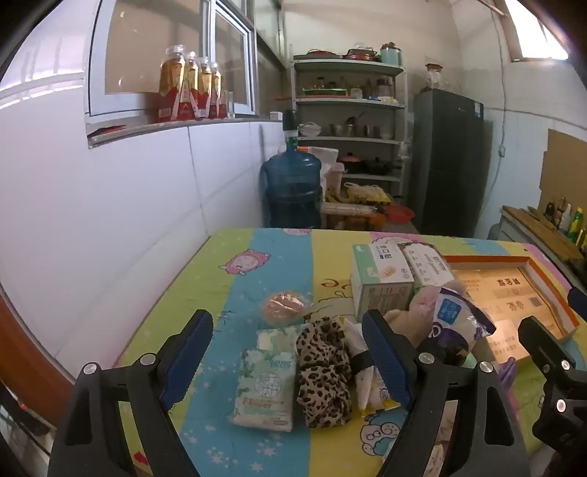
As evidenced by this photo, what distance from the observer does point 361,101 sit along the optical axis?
5.137ft

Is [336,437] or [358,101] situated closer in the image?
[336,437]

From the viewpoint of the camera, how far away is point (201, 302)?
0.323m

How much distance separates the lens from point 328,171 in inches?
53.53

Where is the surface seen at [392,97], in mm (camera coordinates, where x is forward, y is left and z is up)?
(1654, -1003, 1500)

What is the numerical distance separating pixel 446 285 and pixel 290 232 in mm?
359

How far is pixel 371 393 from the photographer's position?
169mm

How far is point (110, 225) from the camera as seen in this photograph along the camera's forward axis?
0.241 m

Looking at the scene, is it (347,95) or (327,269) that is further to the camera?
(347,95)

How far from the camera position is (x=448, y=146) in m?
1.414

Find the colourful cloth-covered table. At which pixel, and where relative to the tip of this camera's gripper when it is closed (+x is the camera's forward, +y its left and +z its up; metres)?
(227, 279), offset (0.241, 0.104, -0.012)

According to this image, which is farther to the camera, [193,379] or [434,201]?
[434,201]

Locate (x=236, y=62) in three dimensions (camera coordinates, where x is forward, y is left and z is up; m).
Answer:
(0.867, 0.280, 1.007)

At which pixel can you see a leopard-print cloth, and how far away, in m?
(323, 371), 0.180 m

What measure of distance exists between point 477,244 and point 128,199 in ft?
2.379

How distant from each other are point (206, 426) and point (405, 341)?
0.207 metres

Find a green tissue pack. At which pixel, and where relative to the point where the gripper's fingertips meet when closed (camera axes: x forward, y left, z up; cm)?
(266, 382), offset (4.6, 2.0, -8.1)

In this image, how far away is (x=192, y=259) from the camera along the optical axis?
462mm

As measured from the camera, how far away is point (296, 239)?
1.555ft

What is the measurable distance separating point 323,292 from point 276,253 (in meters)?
0.138
